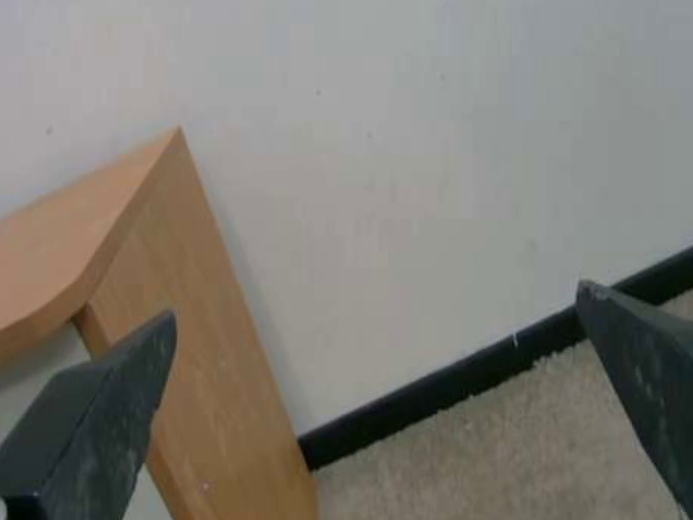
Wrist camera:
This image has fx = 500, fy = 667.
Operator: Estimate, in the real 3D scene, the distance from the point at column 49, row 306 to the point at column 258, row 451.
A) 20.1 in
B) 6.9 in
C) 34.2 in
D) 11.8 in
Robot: D) 11.8 in
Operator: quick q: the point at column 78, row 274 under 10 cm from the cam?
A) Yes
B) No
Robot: B) No
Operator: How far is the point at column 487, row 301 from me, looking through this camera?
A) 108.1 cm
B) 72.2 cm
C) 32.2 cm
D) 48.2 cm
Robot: B) 72.2 cm
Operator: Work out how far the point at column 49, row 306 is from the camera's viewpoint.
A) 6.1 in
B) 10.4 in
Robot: B) 10.4 in
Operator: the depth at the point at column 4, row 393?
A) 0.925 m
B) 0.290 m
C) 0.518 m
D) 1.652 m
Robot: B) 0.290 m
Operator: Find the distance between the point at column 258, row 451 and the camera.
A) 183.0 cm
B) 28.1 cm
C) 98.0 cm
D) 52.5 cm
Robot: D) 52.5 cm
